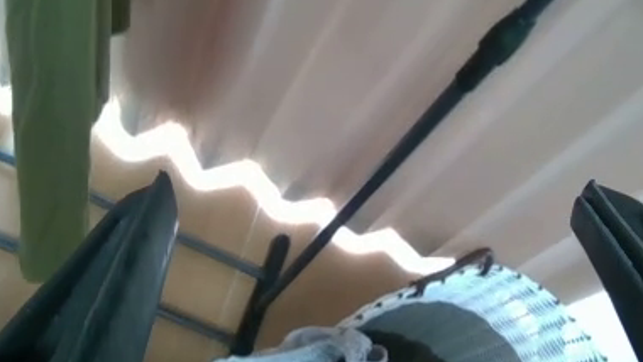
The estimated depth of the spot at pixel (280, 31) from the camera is 0.889 m.
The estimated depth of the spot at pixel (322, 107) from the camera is 1.021 m.
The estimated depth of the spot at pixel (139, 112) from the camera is 1.100 m.
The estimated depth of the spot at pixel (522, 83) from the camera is 0.924 m.
